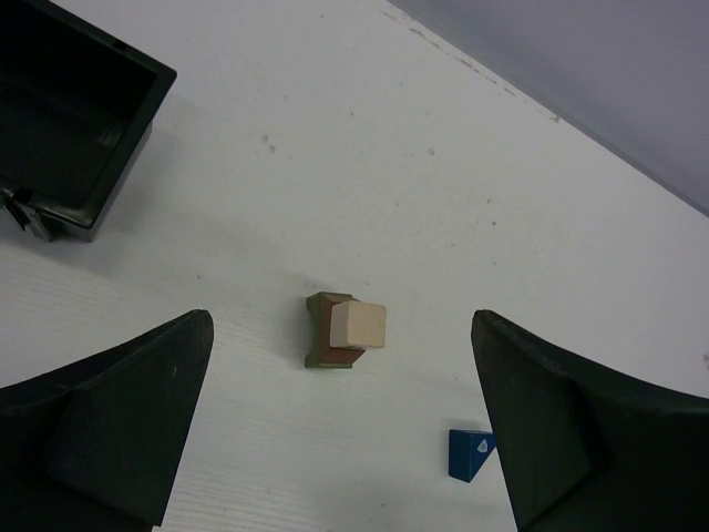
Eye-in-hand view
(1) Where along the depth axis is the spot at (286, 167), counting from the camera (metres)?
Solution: I'd say 0.387 metres.
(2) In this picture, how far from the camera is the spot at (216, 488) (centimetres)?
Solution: Looks like 30.5 centimetres.
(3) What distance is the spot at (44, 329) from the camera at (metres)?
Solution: Around 0.279 metres.
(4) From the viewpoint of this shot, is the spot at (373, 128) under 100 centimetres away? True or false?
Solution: True
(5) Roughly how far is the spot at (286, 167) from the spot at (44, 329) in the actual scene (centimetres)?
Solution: About 21.9 centimetres.
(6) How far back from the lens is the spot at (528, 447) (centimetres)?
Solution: The spot at (528, 447) sits about 10.1 centimetres away.
